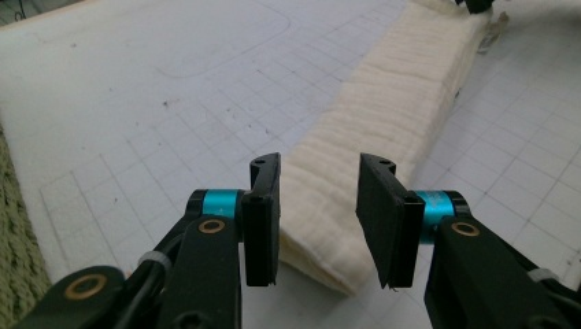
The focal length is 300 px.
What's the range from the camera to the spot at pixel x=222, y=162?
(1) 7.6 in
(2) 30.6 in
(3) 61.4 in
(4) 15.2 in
1

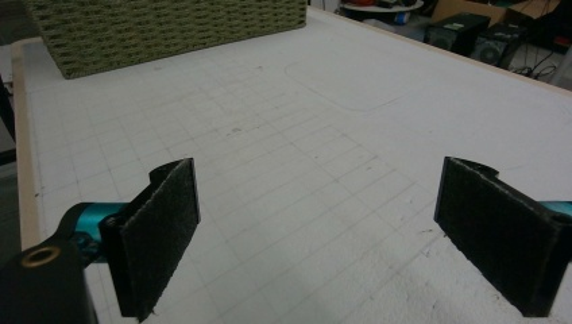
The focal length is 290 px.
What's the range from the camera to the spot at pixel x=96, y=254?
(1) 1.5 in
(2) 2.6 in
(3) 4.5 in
2

